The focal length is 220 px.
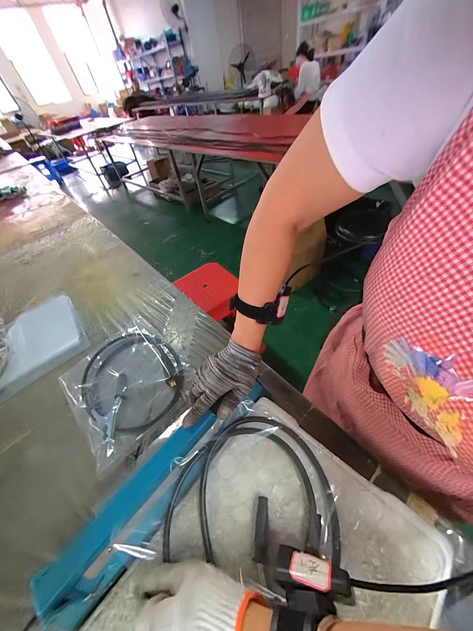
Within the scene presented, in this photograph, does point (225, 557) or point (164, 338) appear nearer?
point (225, 557)

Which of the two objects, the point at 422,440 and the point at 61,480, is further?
the point at 61,480

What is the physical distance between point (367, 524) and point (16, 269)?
132.6 cm

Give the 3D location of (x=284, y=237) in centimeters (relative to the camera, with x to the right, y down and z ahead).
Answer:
(5.6, -9.2, 25.7)

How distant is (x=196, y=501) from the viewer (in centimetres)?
31.6

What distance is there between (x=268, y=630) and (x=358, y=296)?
4.825 feet

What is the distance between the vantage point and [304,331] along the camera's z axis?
4.883ft

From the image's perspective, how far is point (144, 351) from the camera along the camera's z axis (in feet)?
1.847

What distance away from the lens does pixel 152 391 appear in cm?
48.2

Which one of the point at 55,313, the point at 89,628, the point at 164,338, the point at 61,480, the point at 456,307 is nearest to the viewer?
the point at 456,307

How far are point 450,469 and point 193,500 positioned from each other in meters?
0.333

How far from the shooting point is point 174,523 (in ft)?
0.993

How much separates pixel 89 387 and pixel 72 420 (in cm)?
7.0

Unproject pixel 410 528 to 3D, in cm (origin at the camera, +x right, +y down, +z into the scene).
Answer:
(21.3, 26.2, 26.9)

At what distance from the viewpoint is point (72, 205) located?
132.1 centimetres

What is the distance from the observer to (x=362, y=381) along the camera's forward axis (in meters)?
0.314

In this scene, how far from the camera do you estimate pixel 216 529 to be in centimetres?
29.3

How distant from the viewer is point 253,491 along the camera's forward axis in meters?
0.313

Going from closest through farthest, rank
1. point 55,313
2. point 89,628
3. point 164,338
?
point 89,628 → point 164,338 → point 55,313

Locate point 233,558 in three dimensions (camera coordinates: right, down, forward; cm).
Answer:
(-0.4, 30.6, 27.6)

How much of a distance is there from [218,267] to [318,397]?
2.554ft

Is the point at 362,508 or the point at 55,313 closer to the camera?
the point at 362,508

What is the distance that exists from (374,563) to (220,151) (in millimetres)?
2213
